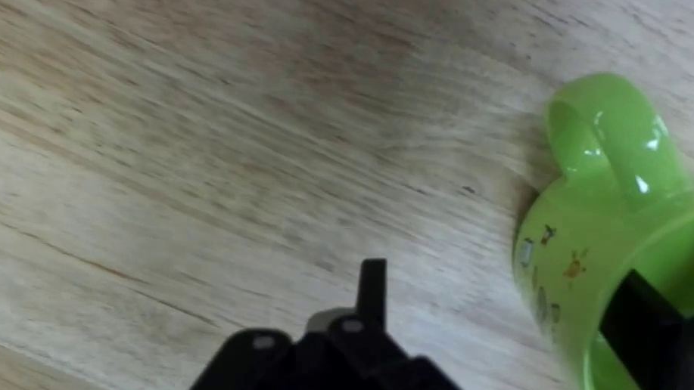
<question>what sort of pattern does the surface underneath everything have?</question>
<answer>it has a streaky wood grain pattern with some darker lines.</answer>
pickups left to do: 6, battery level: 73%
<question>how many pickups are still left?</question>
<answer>there are 6 pickups left.</answer>
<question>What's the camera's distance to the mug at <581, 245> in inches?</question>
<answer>6.1</answer>
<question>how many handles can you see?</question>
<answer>there's just one handle.</answer>
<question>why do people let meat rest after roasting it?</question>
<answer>resting helps the meat hold on to its juices when you cut it.</answer>
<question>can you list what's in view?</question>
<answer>there's a light green mug, a wooden surface and the black parts of a gripper.</answer>
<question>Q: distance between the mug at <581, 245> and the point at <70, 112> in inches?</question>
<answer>8.0</answer>
